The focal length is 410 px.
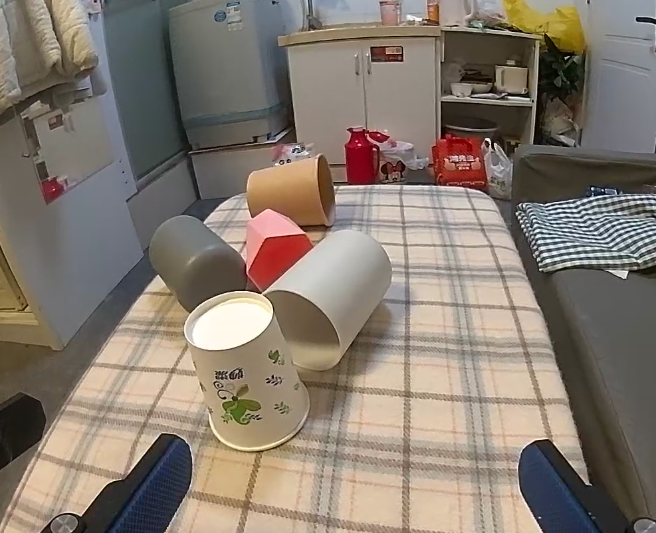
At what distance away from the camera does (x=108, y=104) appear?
4.684 feet

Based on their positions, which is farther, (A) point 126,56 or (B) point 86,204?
(A) point 126,56

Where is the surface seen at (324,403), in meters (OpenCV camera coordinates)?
(-0.003, 0.093, 0.269)

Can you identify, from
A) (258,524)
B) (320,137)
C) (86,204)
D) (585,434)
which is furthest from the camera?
(320,137)

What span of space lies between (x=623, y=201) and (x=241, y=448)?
1.018 metres

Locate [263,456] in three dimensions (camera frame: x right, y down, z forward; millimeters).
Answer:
(-42, 118, 236)

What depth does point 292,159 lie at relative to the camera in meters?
1.934

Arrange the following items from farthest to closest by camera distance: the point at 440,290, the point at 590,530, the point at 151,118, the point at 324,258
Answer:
the point at 151,118 > the point at 440,290 > the point at 324,258 > the point at 590,530

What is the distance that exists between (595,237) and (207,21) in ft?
6.003

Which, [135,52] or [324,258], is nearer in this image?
[324,258]

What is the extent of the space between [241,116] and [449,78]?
3.451 ft

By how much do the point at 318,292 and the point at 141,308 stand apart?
224mm

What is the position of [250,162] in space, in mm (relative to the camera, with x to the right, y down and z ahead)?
(-397, -536, 2028)

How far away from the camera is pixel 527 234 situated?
87.7 centimetres

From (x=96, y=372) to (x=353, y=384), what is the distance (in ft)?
0.750

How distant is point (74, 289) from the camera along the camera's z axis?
1.259 m

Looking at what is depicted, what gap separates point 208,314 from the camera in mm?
237

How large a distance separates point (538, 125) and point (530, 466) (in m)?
2.311

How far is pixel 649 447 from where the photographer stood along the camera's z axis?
37.6 cm

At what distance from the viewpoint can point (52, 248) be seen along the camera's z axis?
1.149 m

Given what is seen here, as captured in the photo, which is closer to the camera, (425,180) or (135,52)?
(135,52)

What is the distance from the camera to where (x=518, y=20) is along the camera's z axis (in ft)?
5.469

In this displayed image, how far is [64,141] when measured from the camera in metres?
1.173
